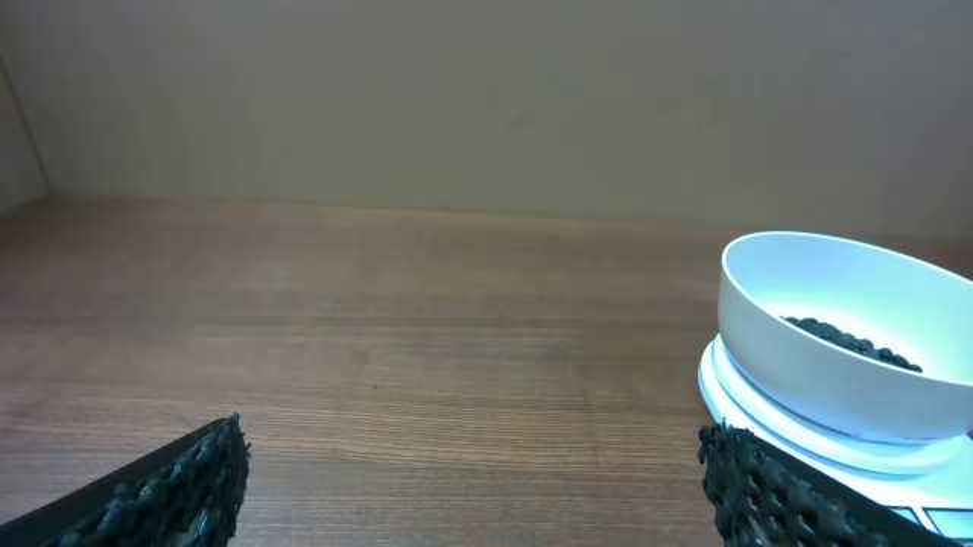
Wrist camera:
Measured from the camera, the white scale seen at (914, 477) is 27.1cm away.
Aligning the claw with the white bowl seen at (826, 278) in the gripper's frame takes 25.4cm right and 9.2cm down.
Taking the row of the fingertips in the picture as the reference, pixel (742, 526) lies below it.
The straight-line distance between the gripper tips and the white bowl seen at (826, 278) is 37.3cm.
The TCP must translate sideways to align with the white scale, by 23.7cm right.
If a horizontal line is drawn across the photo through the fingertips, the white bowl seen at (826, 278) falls above it.
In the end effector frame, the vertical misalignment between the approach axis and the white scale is 14.8cm down.
